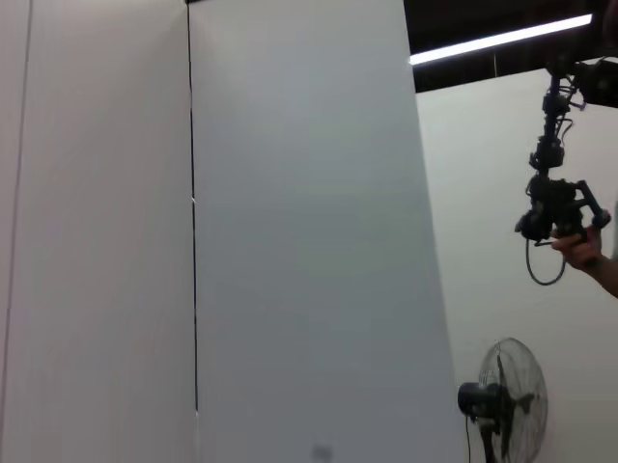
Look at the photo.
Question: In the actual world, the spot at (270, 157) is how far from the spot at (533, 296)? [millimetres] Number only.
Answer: 1832

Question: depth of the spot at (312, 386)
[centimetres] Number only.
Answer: 85.4

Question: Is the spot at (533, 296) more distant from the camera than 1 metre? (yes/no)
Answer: Yes

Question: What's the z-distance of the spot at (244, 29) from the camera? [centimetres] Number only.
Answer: 98.8

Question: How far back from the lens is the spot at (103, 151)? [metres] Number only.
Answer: 0.741

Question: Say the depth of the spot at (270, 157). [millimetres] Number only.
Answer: 934

